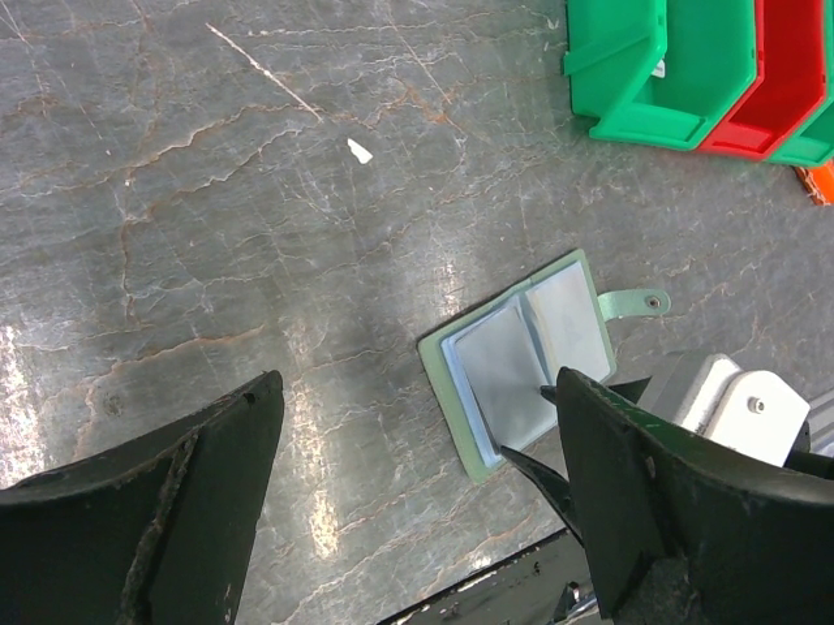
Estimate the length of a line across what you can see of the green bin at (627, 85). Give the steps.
True size ~ 13.6 cm
Edge pixels: (567, 74), (756, 74)
Apparent size = 756 - 567 = 189 px
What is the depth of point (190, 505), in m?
0.089
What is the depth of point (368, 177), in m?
0.291
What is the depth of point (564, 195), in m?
0.376
